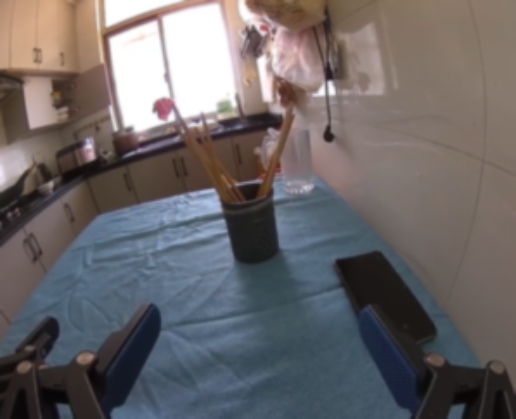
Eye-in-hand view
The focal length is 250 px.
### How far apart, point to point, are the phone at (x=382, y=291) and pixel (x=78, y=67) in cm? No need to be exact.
262 centimeters.

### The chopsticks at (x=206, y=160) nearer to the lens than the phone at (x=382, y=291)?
No.

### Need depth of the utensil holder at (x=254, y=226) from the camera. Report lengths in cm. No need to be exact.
34 centimeters.

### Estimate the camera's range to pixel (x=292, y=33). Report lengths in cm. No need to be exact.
67 centimeters.

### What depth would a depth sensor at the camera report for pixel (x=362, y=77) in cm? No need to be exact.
51 centimeters.

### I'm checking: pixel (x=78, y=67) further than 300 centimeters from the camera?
No.

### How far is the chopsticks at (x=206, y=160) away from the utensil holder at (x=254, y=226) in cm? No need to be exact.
12 centimeters.

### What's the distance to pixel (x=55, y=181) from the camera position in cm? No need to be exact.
141 centimeters.

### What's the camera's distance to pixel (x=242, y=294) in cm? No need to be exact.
31 centimeters.

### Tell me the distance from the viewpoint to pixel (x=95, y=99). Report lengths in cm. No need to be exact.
174 centimeters.

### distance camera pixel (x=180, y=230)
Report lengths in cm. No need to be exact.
51 centimeters.

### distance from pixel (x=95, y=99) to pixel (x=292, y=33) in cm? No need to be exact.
193 centimeters.

